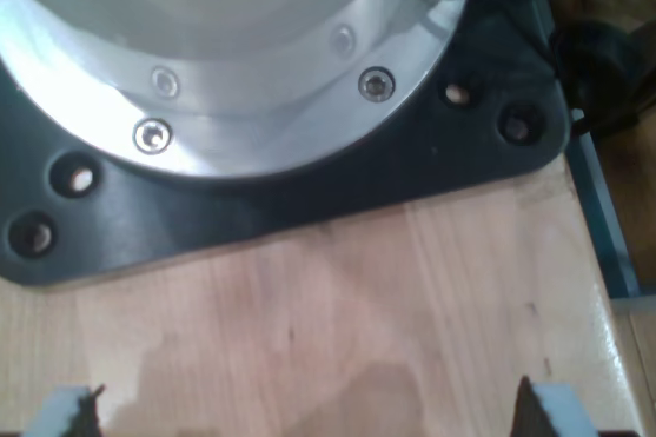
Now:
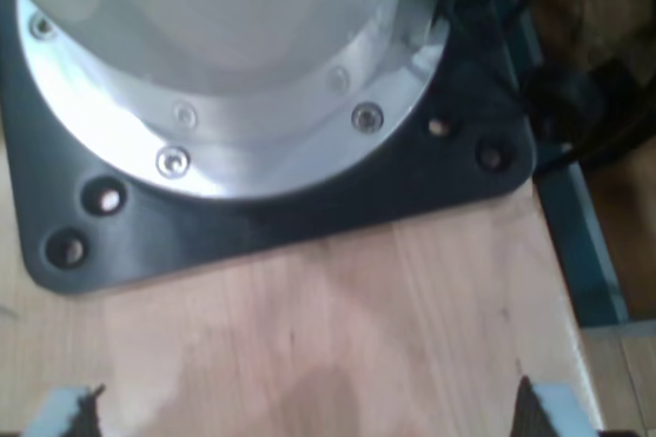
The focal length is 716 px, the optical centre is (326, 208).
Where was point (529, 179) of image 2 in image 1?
[561, 153]
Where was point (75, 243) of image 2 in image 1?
[43, 228]
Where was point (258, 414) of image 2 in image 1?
[253, 421]
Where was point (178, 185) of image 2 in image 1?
[158, 162]
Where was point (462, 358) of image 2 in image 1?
[483, 357]
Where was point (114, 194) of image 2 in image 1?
[87, 173]
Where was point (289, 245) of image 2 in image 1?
[286, 230]
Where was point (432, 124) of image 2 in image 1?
[450, 90]
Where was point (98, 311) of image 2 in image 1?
[70, 305]
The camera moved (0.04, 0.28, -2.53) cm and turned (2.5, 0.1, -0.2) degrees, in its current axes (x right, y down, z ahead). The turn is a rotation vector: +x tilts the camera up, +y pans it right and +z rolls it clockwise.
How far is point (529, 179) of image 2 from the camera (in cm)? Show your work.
Same point in image 1: (561, 153)
Lens distortion: small
With the camera's turn undone = (561, 153) rotated by (-2.5, -0.1, 0.2) degrees = (559, 185)
Shift in x = 559 − 529 = 30 px
Pixels from centre = 559 − 326 = 233 px
Depth = (focal length × move right − pixels from centre × move ahead) ÷ shift = (716 × 0.04 − 233 × (-2.53)) ÷ 30 = (28.64 − (-589.49)) ÷ 30 = 618.13 ÷ 30 = 20.6 cm
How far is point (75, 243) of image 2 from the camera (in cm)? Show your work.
Same point in image 1: (43, 228)
Lens distortion: small
With the camera's turn undone = (43, 228) rotated by (-2.5, -0.1, 0.2) degrees = (41, 258)
Shift in x = 41 − 75 = -34 px
Pixels from centre = 41 − 326 = -285 px
Depth = (focal length × move right − pixels from centre × move ahead) ÷ shift = (716 × 0.04 − (-285) × (-2.53)) ÷ (-34) = (28.64 − 721.05) ÷ (-34) = -692.41 ÷ (-34) = 20.4 cm
